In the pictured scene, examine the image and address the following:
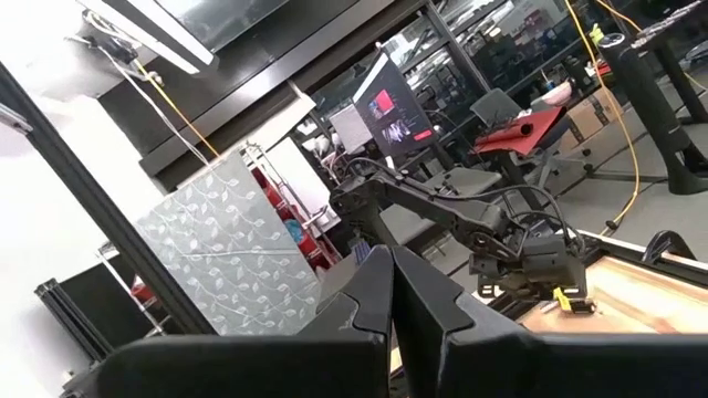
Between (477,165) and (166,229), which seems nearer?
(166,229)

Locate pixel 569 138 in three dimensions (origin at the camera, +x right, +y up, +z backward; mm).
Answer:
(1955, 564, -3360)

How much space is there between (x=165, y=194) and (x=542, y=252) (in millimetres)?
3588

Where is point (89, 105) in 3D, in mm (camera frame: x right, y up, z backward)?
(-2475, 845, -3222)

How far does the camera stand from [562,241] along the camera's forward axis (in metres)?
0.50

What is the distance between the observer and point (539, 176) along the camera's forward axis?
3227 millimetres

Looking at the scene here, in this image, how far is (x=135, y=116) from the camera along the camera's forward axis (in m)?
3.34

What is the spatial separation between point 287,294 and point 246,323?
324 mm

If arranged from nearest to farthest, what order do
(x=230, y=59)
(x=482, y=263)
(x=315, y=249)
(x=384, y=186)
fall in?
(x=482, y=263), (x=384, y=186), (x=315, y=249), (x=230, y=59)

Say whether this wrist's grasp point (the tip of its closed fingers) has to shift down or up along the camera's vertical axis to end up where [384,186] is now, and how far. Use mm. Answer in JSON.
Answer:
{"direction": "up", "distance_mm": 39}

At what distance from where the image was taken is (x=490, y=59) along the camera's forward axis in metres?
3.49

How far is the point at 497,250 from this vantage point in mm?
519

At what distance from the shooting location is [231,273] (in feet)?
7.42

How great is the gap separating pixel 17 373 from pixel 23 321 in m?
0.30

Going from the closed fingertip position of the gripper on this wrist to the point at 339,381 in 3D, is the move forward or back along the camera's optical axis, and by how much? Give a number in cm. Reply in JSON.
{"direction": "back", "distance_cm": 7.5}

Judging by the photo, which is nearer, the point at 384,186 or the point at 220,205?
the point at 384,186

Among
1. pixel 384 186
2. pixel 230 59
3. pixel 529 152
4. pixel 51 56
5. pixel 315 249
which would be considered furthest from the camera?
pixel 230 59

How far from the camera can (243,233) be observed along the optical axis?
7.363 feet

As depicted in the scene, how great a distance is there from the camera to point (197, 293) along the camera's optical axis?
2259mm

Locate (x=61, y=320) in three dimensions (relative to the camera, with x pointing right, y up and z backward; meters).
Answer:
(-1.940, -0.785, -2.293)

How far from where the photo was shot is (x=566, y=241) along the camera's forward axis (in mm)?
505

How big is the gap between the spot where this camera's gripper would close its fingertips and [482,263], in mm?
484

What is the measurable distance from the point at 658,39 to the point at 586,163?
113.8cm

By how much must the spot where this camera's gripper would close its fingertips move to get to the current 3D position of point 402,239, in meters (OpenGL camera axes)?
(0.120, -0.112, -1.045)

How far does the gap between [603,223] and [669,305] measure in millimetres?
2044

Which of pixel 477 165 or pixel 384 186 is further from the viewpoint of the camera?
pixel 477 165

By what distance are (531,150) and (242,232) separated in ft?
5.99
